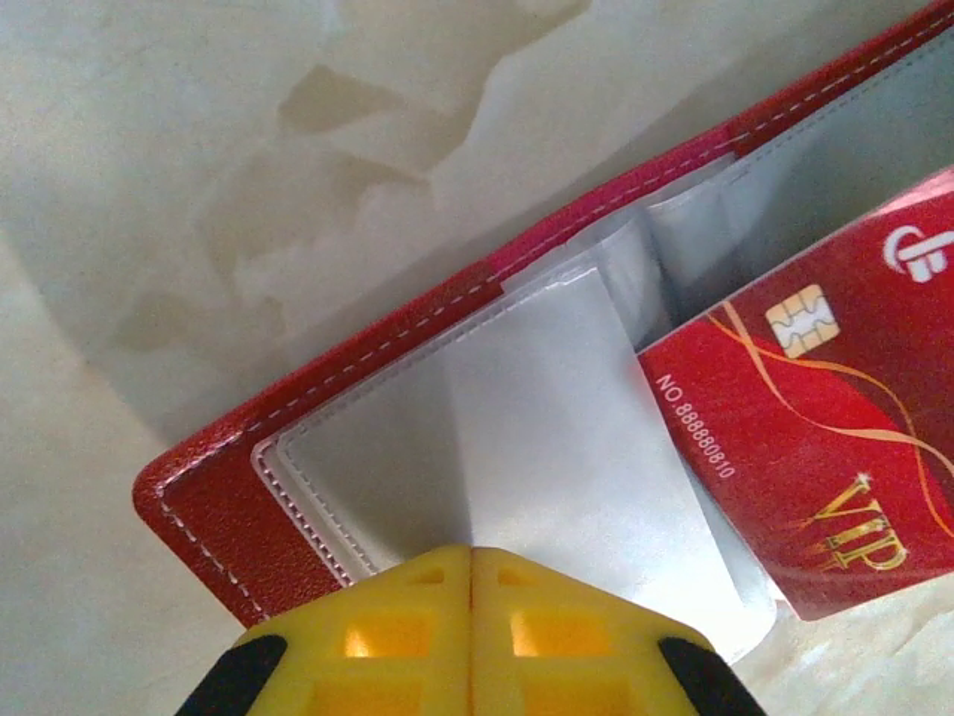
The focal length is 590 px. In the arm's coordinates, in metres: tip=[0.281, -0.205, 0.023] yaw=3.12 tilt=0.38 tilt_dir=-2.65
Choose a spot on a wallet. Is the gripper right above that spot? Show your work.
Wallet: pixel (492, 416)
Going straight down, the gripper lands at: (452, 542)
Offset right in the image ≈ 0.005 m
Offset up in the image ≈ 0.025 m
Image right, in the arm's axes = (cos(yaw), sin(yaw)) = (cos(3.12), sin(3.12)) = (-1.000, 0.022)
Image up, in the arm's axes = (-sin(yaw), cos(yaw)) = (-0.022, -1.000)
Move = offset right * image right + offset up * image up = 0.005 * (-1.000, 0.022) + 0.025 * (-0.022, -1.000) = (-0.006, -0.025) m
Target = tip + move = (0.281, -0.205) + (-0.006, -0.025) = (0.275, -0.230) m
Distance to move = sqrt((-0.006)^2 + (-0.025)^2) = 0.026 m
Lined up (within 0.02 m)? 0.026 >= 0.02, so no
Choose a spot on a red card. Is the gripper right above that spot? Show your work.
Red card: pixel (807, 394)
Going straight down, the gripper lands at: (452, 542)
Offset right in the image ≈ 0.057 m
Offset up in the image ≈ 0.027 m
Image right, in the arm's axes = (cos(yaw), sin(yaw)) = (cos(3.12), sin(3.12)) = (-1.000, 0.022)
Image up, in the arm's axes = (-sin(yaw), cos(yaw)) = (-0.022, -1.000)
Move = offset right * image right + offset up * image up = 0.057 * (-1.000, 0.022) + 0.027 * (-0.022, -1.000) = (-0.058, -0.026) m
Target = tip + move = (0.281, -0.205) + (-0.058, -0.026) = (0.223, -0.231) m
Distance to move = sqrt((-0.058)^2 + (-0.026)^2) = 0.064 m
Lined up (within 0.02 m)? 0.064 >= 0.02, so no
